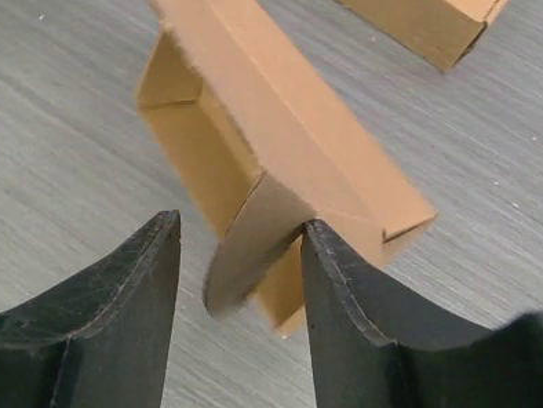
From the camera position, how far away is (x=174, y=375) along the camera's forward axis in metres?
0.346

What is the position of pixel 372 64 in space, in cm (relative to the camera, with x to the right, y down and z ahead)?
(8.3, -11.5, 44.1)

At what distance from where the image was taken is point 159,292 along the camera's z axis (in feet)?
0.389

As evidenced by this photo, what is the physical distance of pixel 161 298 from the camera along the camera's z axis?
12.3 centimetres

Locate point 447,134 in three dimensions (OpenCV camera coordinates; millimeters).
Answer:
(139, -56, 431)

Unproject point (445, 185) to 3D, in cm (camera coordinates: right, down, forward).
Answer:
(13.3, -1.5, 41.7)

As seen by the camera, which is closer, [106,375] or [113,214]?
[106,375]

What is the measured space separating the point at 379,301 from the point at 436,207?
1.103 ft

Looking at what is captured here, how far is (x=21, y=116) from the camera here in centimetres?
38.2

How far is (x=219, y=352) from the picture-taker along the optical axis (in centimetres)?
35.5

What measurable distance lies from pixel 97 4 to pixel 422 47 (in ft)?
0.880

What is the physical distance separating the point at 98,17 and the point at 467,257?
1.109ft

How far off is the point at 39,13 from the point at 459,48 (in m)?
0.334

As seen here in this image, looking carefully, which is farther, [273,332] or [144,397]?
[273,332]

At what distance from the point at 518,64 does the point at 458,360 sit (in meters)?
0.480

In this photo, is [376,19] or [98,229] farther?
[376,19]

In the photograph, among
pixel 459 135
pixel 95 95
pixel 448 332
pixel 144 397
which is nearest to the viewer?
pixel 448 332

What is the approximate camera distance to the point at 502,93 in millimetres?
451

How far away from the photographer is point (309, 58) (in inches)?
17.05

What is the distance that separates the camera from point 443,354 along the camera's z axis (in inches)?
1.83

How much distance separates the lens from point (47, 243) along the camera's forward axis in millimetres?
359

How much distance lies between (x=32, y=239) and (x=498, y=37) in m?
0.412

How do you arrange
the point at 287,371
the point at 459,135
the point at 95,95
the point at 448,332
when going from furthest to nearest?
the point at 459,135
the point at 95,95
the point at 287,371
the point at 448,332
